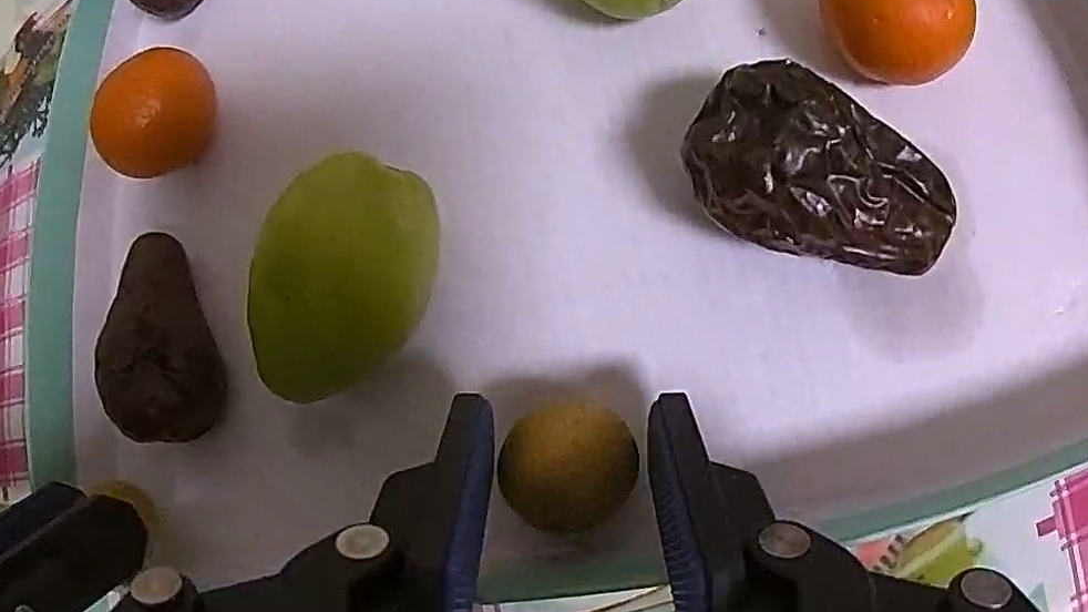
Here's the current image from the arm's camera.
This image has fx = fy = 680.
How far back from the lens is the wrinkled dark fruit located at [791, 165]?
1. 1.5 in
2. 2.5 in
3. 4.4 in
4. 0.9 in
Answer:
3
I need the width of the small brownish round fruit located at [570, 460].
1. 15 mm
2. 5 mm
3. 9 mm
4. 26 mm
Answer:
4
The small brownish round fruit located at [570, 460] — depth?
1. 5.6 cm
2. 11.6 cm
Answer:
2
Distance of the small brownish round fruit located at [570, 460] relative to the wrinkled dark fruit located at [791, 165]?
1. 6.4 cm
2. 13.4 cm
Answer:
1
